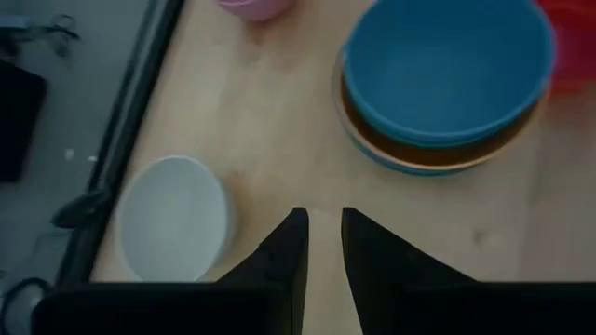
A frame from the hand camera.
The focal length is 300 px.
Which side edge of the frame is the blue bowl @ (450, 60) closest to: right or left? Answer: Right
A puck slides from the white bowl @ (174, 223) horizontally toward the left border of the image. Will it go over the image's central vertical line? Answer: No
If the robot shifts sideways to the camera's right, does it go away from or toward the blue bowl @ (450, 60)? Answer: Toward
